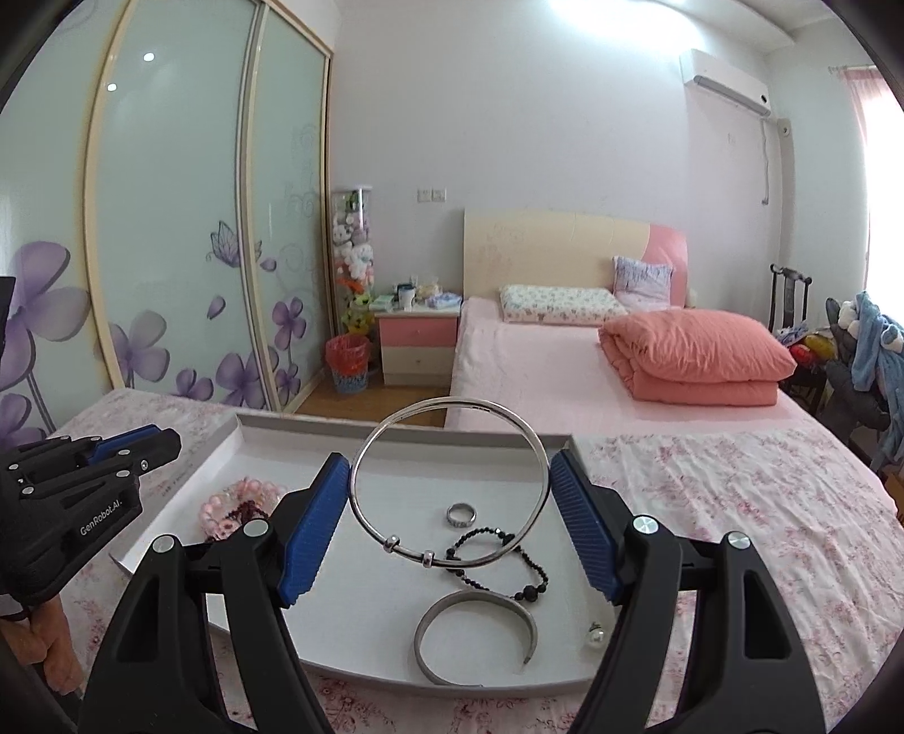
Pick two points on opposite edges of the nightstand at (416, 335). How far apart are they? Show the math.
Physical span ≈ 46.6 cm
Opposite edges: (415, 385), (417, 305)
Apparent span = sqrt((417 - 415)^2 + (385 - 305)^2) = 80 px
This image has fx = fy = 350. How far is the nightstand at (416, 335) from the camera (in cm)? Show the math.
Distance from the camera = focal length * physical span / apparent span = 350 * 46.6 / 80 = 203.9 cm
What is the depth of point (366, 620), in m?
0.162
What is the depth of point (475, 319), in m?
1.748
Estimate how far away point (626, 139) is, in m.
1.696
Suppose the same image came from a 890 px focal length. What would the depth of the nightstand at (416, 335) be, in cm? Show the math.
Distance from the camera = focal length * physical span / apparent span = 890 * 46.6 / 80 = 518.4 cm
